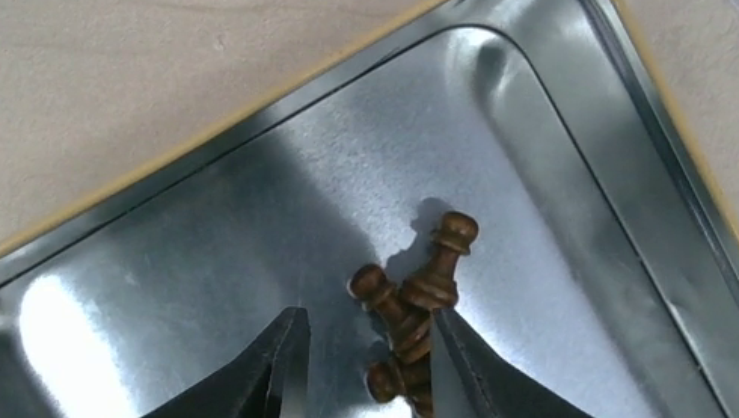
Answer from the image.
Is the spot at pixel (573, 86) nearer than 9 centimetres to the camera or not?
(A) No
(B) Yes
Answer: (A)
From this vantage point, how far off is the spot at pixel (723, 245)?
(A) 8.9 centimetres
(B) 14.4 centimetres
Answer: (B)
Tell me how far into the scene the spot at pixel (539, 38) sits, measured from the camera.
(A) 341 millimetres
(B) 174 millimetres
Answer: (B)
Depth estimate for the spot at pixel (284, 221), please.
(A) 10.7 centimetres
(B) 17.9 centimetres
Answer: (B)
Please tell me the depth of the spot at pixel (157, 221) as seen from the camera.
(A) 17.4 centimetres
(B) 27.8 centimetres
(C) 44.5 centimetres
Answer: (A)
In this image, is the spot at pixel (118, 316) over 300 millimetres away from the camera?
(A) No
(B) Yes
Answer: (A)
